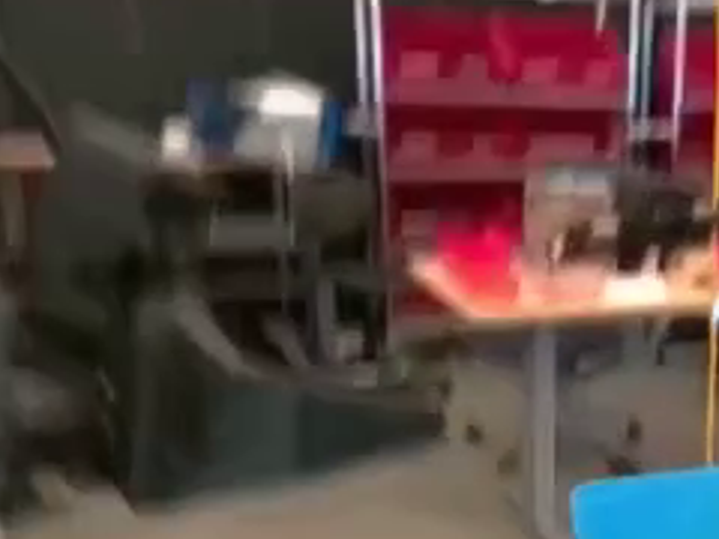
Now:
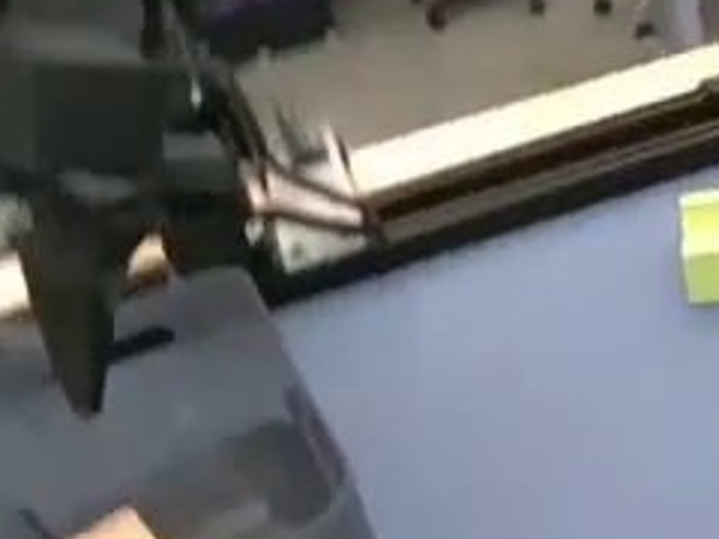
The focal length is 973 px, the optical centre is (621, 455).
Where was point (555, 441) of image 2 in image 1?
out of view
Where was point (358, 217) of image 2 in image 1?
out of view
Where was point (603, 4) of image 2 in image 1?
[475, 434]
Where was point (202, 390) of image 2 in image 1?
out of view
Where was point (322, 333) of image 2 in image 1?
out of view
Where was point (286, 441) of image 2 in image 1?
out of view
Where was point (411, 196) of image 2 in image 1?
out of view
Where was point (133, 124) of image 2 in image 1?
out of view
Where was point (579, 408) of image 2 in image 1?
out of view
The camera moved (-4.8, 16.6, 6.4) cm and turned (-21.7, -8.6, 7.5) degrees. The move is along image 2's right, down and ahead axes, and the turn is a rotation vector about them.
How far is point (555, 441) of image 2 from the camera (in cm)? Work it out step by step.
Match in image 1: out of view, so can't triangulate
Estimated depth ≈ 43.1 cm
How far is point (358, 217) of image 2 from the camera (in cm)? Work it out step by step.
Match in image 1: out of view, so can't triangulate
Estimated depth ≈ 56.7 cm
